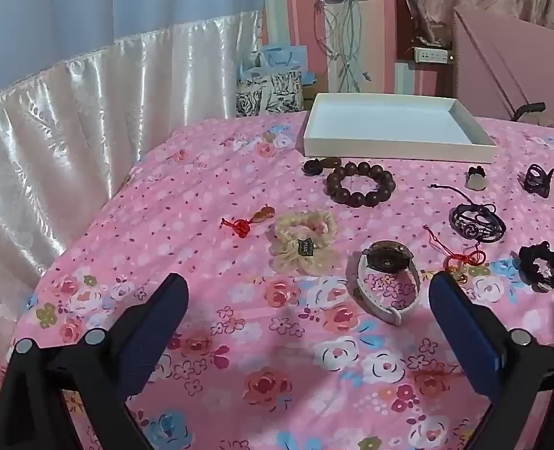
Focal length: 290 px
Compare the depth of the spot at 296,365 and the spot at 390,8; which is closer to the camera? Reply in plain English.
It's the spot at 296,365.
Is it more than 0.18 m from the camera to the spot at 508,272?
yes
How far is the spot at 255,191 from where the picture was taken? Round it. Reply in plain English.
Roughly 0.41 m from the viewpoint.
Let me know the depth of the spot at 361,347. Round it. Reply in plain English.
The depth is 0.22 m.
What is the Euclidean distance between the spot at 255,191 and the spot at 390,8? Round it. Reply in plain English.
1.04 m or so.
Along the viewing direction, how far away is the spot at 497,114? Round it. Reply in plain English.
It's roughly 0.91 m from the lens.
